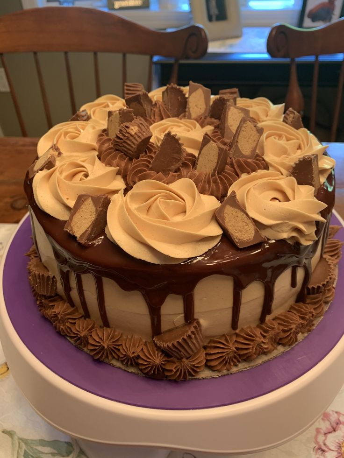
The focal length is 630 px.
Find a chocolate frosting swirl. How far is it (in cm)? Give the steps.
Position in the image: (185, 366)
Edge pixels: (165, 374), (205, 359)
Apparent span = √((205 - 165)² + (374 - 359)²) = 43 px
Physical span ≈ 2.9 cm
Distance = focal length · physical span / apparent span = 630 · 2.9 / 43 = 42.5 cm
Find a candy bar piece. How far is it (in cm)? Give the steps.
Position in the image: (237, 223)
Edge pixels: (223, 201), (253, 244)
Apparent span = √((253 - 223)² + (244 - 201)²) = 52 px
Physical span ≈ 3.5 cm
Distance = focal length · physical span / apparent span = 630 · 3.5 / 52 = 42.4 cm
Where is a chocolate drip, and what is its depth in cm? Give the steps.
Position in the image: (101, 300)
Edge pixels: (97, 275), (105, 327)
Apparent span = √((105 - 97)² + (327 - 275)²) = 53 px
Physical span ≈ 3.6 cm
Distance = focal length · physical span / apparent span = 630 · 3.6 / 53 = 42.8 cm
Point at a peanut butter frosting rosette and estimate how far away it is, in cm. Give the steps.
Position in the image: (163, 221)
Edge pixels: (107, 219), (218, 224)
Apparent span = √((218 - 107)² + (224 - 219)²) = 111 px
Physical span ≈ 7.3 cm
Distance = focal length · physical span / apparent span = 630 · 7.3 / 111 = 41.4 cm
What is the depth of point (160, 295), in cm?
41.6
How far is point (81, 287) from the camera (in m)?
0.44
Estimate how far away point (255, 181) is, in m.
0.46
